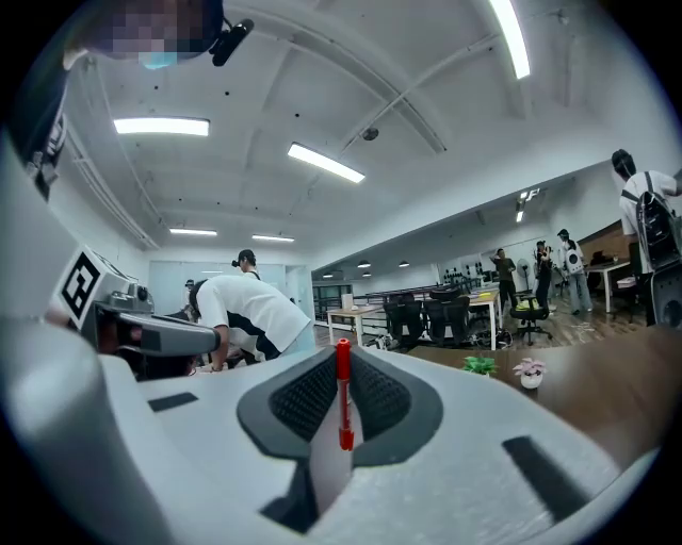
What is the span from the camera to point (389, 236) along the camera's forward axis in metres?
3.43

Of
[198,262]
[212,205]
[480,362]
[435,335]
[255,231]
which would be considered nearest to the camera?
[480,362]

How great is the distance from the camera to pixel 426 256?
457.8 cm

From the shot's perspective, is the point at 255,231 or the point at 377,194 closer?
the point at 377,194

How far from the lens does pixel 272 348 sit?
0.70m

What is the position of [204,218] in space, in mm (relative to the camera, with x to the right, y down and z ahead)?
(-3983, -1473, 3679)

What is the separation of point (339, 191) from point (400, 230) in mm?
1678

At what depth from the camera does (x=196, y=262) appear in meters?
4.00

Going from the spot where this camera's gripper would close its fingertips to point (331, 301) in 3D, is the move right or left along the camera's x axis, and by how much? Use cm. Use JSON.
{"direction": "left", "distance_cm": 33.2}

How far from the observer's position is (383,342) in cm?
232.4

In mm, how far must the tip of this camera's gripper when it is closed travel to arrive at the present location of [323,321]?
5266

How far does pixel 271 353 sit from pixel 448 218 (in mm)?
3114

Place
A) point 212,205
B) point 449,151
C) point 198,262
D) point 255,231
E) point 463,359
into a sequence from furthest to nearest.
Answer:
1. point 255,231
2. point 198,262
3. point 212,205
4. point 449,151
5. point 463,359

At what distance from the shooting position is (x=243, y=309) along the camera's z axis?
2.341ft

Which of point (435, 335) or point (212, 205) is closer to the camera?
point (435, 335)

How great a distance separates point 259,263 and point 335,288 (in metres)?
2.63

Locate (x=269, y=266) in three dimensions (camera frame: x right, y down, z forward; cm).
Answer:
(-240.9, -10.5, 501.0)

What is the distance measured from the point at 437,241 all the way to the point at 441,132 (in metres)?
3.14

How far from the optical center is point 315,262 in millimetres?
5925

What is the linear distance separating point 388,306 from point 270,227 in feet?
14.93

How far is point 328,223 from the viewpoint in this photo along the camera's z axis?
5.18 meters

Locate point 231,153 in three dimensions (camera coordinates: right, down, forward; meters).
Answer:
(-1.894, -1.989, 2.075)

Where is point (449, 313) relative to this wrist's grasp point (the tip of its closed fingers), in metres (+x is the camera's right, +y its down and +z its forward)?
(1.234, 0.451, 1.521)

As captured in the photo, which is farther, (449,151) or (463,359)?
(449,151)

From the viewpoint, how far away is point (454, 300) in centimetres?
155.8

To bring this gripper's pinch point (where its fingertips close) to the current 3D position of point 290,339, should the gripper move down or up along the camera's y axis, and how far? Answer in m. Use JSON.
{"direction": "down", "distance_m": 0.273}

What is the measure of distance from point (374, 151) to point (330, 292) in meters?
4.09
